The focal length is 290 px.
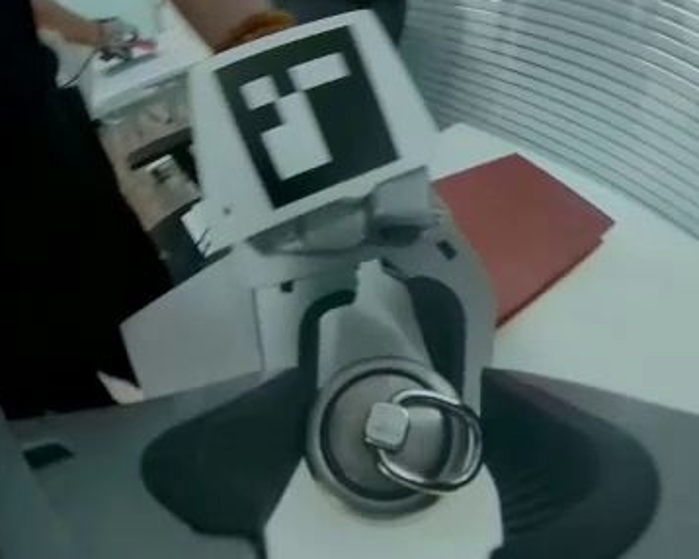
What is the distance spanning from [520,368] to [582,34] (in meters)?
0.46

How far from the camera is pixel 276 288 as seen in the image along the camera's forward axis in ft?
0.46

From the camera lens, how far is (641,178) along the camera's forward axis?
11.85 inches

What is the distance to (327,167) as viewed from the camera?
3.91 inches

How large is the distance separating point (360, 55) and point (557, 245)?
277 mm

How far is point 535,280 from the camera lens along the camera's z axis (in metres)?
0.24

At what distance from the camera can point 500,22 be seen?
1.042ft

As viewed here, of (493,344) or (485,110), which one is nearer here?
(493,344)

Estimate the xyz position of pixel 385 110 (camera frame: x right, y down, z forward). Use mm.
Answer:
(12, -61, 94)

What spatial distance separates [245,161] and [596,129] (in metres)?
0.50

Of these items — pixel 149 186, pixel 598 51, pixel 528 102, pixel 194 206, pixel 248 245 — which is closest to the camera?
pixel 248 245

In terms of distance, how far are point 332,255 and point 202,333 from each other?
0.20m

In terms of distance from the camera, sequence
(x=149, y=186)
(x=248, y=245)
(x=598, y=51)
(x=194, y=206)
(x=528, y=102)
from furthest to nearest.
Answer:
(x=149, y=186), (x=194, y=206), (x=528, y=102), (x=598, y=51), (x=248, y=245)

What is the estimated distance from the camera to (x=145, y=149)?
2.134 ft

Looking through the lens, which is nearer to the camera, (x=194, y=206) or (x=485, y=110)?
(x=485, y=110)

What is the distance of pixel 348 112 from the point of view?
9.3 centimetres

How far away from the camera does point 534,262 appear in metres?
0.25

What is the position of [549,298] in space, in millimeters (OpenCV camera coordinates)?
(201, 25, 261)

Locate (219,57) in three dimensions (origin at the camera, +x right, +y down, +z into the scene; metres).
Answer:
(-0.047, -0.073, 0.081)

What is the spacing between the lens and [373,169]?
102 millimetres

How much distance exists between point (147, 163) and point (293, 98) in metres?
0.76

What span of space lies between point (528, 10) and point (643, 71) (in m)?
0.20

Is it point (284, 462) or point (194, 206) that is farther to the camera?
point (194, 206)
